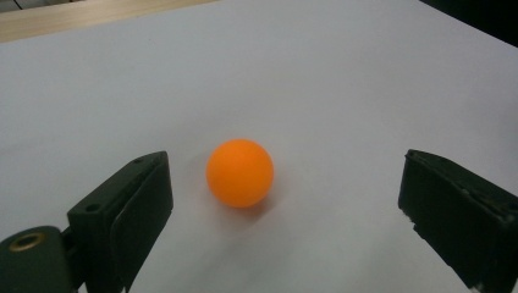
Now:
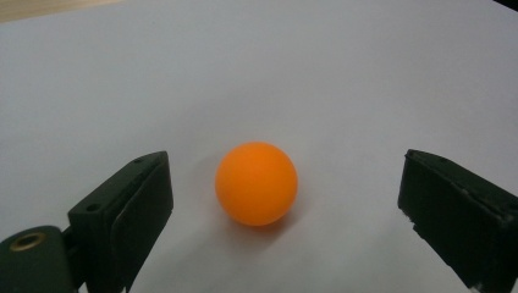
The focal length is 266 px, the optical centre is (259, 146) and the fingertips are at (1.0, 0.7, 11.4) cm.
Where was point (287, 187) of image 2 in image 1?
[266, 177]
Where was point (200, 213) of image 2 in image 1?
[194, 201]
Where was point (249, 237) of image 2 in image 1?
[234, 217]
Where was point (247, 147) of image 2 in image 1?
[232, 144]
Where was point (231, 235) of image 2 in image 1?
[219, 217]
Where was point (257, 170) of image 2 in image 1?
[240, 162]
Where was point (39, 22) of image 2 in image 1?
[41, 41]
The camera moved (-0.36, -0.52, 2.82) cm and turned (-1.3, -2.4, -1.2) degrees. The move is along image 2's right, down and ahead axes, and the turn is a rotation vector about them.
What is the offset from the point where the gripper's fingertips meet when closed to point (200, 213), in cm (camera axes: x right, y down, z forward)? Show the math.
In image 1: (194, 201)
Lens distortion: small
With the camera's turn undone = (194, 201) rotated by (1.3, 2.4, 1.2) degrees = (205, 193)
Disparity in y = 193 − 213 = -20 px
Pixels from centre = 193 − 146 = 47 px
Depth = (focal length × move down − pixels from centre × move ahead) ÷ disparity = (266 × (-0.52) − 47 × 2.82) ÷ (-20) = (-138.32 − 132.54) ÷ (-20) = -270.86 ÷ (-20) = 13.5 cm
Right of the camera = (x − centre x) × depth ÷ focal length = (200 − 259) × 13.5 ÷ 266 = -3.0 cm
Down from the camera = (y − centre y) × depth ÷ focal length = (213 − 146) × 13.5 ÷ 266 = 3.4 cm
From the fingertips = (right, down, depth) − fingertips = (-3.0, 3.4, 13.5) − (1.0, 0.7, 11.4) = (-4.0, 2.7, 2.1) cm
Between the fingers? no
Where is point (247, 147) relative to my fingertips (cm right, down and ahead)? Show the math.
In image 1: (232, 144)
Lens distortion: small
With the camera's turn undone = (232, 144) rotated by (1.3, 2.4, 1.2) degrees = (243, 138)
Disparity in y = 138 − 147 = -9 px, too small to triangulate
Depth by eye ≈ 12.3 cm
Right of the camera = (x − centre x) × depth ÷ focal length = (247 − 259) × 12.3 ÷ 266 = -0.6 cm
Down from the camera = (y − centre y) × depth ÷ focal length = (147 − 146) × 12.3 ÷ 266 = 0.0 cm
From the fingertips = (right, down, depth) − fingertips = (-0.6, 0.0, 12.3) − (1.0, 0.7, 11.4) = (-1.6, -0.7, 0.9) cm
Between the fingers? maybe
